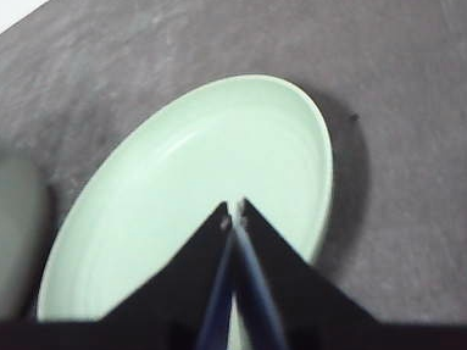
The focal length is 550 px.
Question: Hey, is the hand aimed at the plate at (188, 184) to within about 5 centimetres? True or false?
Answer: false

Question: Is the gripper going to be short of the plate at (188, 184) even after moving 10 centimetres in the direction it points? True or false?
Answer: true

